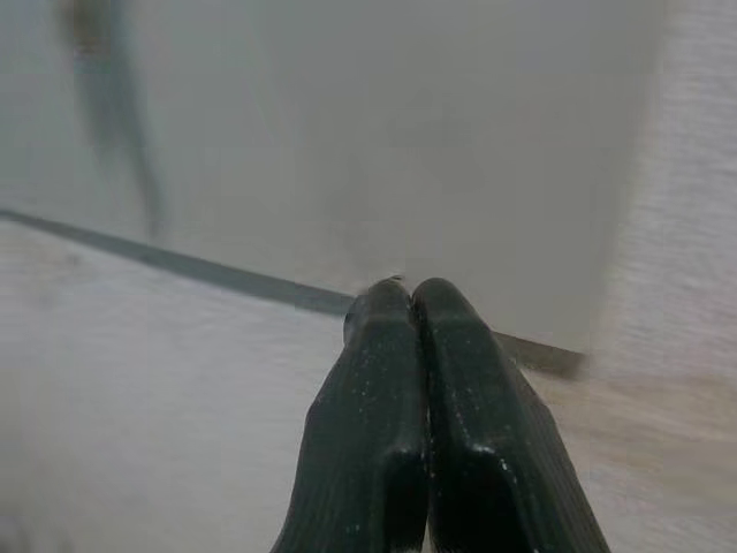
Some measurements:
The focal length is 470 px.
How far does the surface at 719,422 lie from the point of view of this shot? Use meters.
Roughly 0.093 m.
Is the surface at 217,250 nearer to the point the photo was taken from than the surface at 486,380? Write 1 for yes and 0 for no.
0
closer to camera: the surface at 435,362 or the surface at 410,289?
Pretty sure it's the surface at 435,362.
